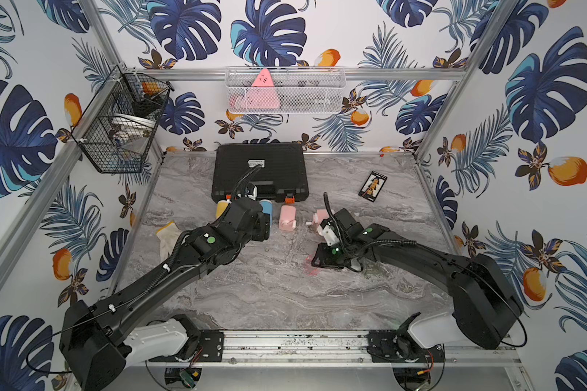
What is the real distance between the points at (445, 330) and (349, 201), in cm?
58.8
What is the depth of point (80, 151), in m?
0.72
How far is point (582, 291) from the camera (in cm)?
58.6
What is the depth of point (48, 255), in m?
0.66
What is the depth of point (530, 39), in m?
0.73
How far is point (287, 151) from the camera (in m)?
1.16
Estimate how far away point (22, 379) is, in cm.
58.4
